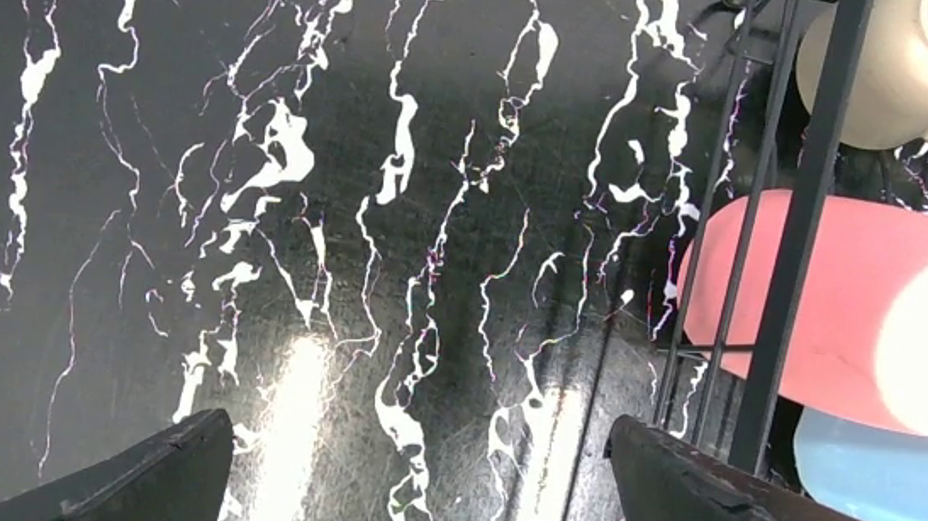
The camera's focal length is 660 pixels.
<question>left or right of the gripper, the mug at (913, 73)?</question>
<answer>I'm going with right.</answer>
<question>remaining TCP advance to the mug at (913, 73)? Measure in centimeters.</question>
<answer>14.3 centimetres more.</answer>
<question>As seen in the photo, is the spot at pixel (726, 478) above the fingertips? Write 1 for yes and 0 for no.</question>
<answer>0.</answer>
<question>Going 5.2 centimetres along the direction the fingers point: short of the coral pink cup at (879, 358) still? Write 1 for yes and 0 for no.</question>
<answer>0</answer>
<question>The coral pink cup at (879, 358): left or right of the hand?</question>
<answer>Right.</answer>
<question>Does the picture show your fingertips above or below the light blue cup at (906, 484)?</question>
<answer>In the picture, the fingertips are above the light blue cup at (906, 484).</answer>
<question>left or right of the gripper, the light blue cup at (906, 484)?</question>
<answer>My answer: right.</answer>
